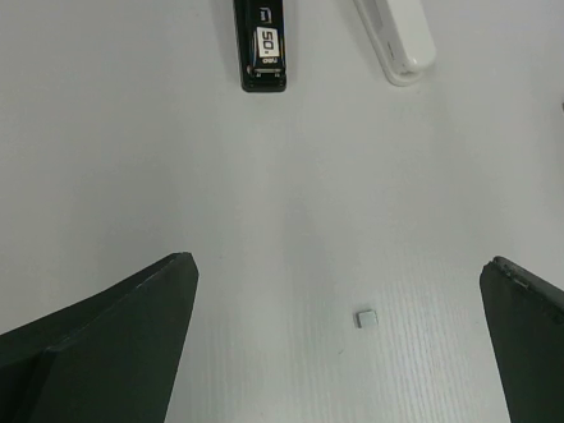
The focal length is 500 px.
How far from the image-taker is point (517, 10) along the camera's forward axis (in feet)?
1.36

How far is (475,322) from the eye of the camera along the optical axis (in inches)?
13.63

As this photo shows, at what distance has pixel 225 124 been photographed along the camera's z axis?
35.5 centimetres

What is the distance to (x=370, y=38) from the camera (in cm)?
38.7

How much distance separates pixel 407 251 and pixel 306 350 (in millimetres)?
100

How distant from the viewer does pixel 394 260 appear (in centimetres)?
34.9

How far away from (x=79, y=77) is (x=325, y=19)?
183mm

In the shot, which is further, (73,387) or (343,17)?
(343,17)

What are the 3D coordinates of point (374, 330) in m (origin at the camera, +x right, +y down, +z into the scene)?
(0.063, 0.081, 0.336)

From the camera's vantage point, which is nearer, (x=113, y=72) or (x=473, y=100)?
(x=113, y=72)

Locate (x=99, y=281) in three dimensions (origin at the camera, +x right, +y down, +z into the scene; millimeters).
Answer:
(-112, 43, 321)

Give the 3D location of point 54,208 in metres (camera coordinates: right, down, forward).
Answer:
(-0.142, -0.002, 0.328)

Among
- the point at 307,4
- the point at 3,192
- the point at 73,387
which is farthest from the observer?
the point at 307,4

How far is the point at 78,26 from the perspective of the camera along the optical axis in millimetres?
357

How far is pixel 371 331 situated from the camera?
1.101 ft

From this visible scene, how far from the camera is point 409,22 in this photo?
345 millimetres

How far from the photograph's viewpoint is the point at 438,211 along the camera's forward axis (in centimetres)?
36.1

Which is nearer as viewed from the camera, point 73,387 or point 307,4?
point 73,387

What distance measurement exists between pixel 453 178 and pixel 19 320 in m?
0.30

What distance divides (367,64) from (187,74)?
0.14m

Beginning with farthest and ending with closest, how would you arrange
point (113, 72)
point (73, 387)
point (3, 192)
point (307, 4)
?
point (307, 4) > point (113, 72) > point (3, 192) > point (73, 387)

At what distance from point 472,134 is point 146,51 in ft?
0.82

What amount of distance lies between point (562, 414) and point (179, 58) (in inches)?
13.13
